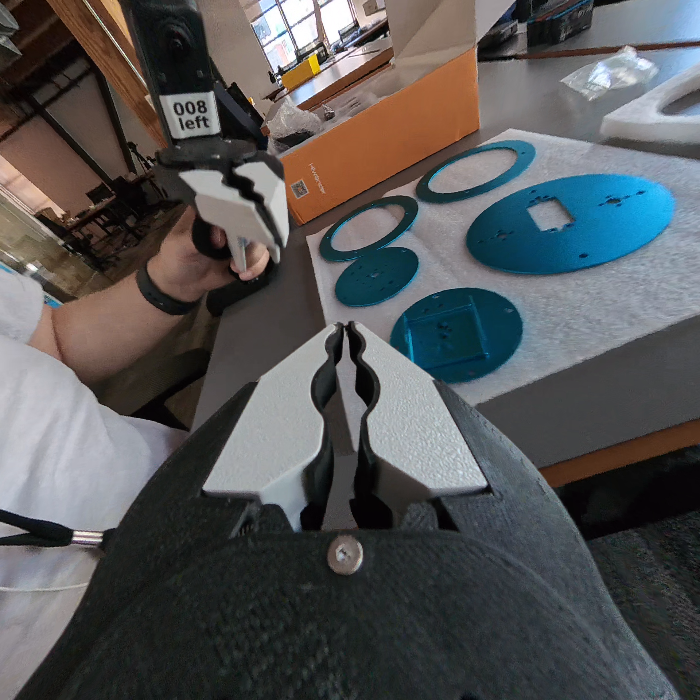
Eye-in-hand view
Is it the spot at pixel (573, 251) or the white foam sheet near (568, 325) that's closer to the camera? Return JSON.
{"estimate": "white foam sheet near (568, 325)"}
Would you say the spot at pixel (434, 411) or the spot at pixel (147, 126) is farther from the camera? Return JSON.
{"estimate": "spot at pixel (147, 126)"}
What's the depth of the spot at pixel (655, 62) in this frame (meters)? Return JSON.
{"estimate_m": 0.317}
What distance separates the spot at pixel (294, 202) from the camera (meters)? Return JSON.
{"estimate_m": 0.416}
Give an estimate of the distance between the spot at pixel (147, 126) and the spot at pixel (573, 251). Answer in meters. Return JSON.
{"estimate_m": 2.875}
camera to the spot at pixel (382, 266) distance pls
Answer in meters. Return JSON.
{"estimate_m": 0.269}
